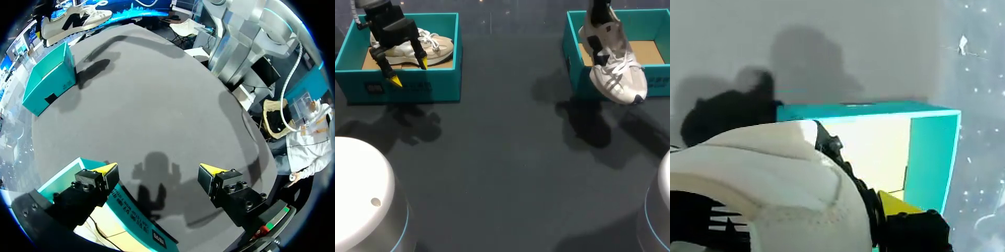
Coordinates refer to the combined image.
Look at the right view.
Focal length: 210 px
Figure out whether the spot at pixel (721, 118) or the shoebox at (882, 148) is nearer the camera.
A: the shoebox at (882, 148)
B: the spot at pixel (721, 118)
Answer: B
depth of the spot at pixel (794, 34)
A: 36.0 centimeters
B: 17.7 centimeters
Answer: A
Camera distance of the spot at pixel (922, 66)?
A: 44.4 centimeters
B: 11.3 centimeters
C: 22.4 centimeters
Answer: A
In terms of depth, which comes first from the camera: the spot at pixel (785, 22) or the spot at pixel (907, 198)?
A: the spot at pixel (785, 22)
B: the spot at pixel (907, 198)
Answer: A
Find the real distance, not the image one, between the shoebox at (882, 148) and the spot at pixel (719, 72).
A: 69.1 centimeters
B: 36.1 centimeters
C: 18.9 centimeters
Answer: B
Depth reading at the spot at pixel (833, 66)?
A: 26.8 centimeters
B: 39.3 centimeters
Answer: B
